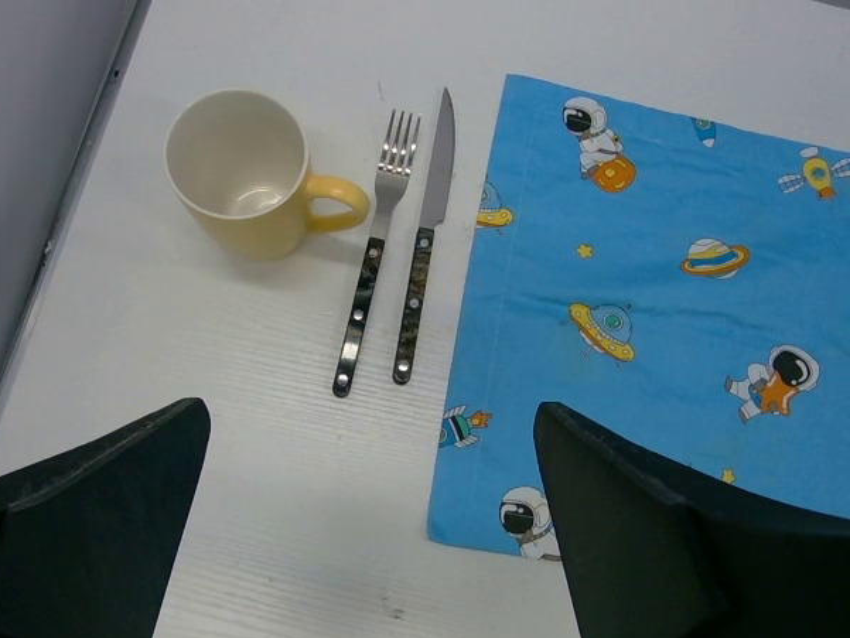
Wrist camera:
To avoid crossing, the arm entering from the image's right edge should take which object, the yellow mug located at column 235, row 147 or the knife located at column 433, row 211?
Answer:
The knife.
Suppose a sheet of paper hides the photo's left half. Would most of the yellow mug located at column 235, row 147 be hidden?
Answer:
Yes.
